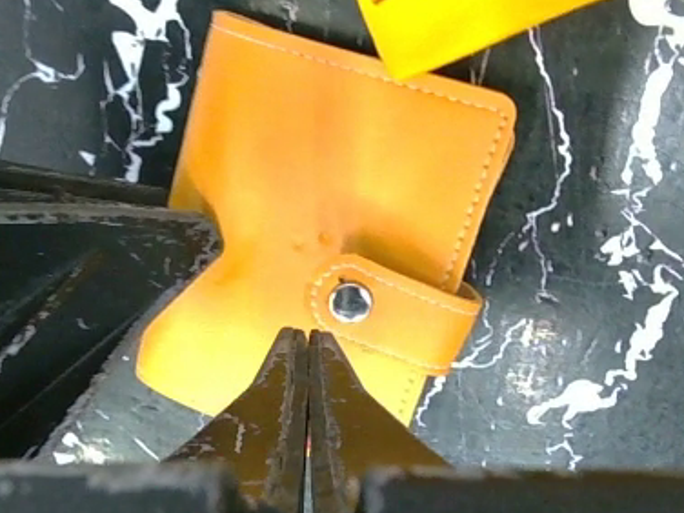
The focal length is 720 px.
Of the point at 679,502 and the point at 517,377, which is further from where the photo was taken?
the point at 517,377

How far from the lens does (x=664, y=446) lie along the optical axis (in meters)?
0.185

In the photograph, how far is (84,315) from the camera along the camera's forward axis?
0.155 metres

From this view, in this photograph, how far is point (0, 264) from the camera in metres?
0.137

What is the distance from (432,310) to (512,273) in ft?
0.088

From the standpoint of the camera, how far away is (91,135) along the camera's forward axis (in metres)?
0.197

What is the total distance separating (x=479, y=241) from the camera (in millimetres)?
180

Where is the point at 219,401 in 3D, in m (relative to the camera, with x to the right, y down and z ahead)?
(-0.034, 0.040, 0.198)

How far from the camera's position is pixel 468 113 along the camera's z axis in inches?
6.19

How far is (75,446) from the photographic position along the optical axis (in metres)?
0.235

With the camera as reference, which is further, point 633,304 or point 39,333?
point 633,304

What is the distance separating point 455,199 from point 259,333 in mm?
62

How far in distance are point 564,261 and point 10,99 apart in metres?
0.158

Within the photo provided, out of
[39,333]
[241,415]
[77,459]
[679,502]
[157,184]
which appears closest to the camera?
[679,502]

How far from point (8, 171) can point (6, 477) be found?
141 millimetres

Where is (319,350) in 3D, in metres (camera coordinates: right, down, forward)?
(-0.004, 0.017, 0.131)

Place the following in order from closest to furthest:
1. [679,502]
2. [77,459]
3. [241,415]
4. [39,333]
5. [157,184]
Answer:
[679,502]
[241,415]
[39,333]
[157,184]
[77,459]

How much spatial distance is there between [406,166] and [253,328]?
5.9cm

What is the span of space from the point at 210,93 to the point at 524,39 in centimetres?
7.3

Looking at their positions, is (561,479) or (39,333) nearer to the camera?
(561,479)

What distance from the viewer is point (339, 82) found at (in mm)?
162

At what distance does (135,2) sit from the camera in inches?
7.18

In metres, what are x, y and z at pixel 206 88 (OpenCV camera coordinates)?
(-0.032, -0.039, 0.166)
